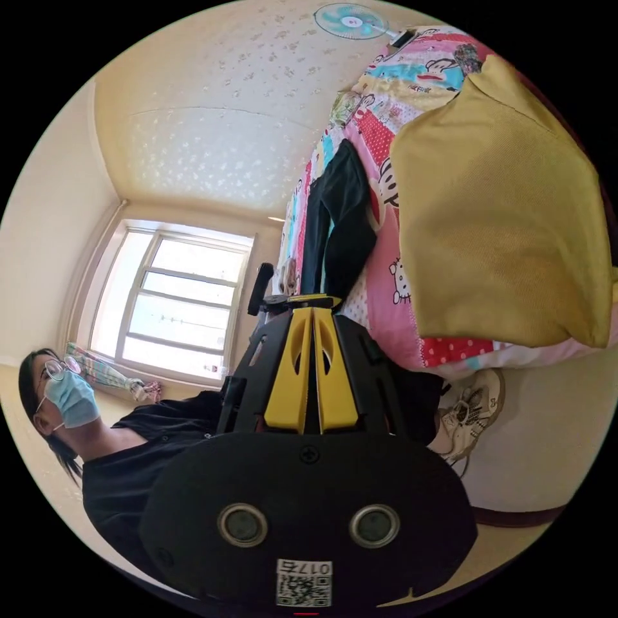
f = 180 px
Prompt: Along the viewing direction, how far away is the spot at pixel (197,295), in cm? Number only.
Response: 183.4

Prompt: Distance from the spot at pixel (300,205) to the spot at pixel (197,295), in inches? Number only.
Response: 58.7

